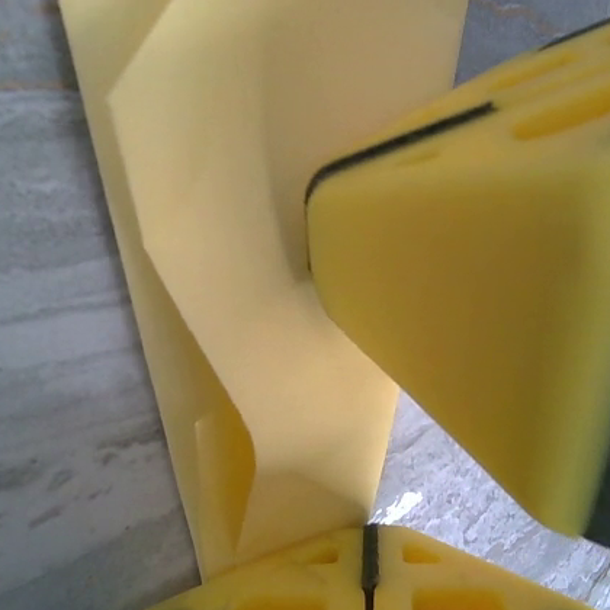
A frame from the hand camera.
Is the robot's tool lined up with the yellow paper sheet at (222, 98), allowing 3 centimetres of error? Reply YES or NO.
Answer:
NO.
